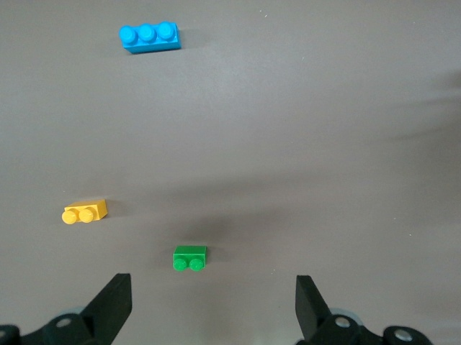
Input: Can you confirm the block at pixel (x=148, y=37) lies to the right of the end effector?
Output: no
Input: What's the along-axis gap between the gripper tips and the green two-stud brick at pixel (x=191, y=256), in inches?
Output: around 14.6 inches
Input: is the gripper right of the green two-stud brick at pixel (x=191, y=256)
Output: yes
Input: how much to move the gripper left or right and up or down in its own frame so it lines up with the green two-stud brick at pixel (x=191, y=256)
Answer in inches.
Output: left: 2.8 inches, then down: 5.1 inches
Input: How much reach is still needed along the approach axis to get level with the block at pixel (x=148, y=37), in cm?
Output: around 31.8 centimetres
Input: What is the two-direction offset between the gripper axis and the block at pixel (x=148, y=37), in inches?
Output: left: 5.1 inches, then up: 10.4 inches
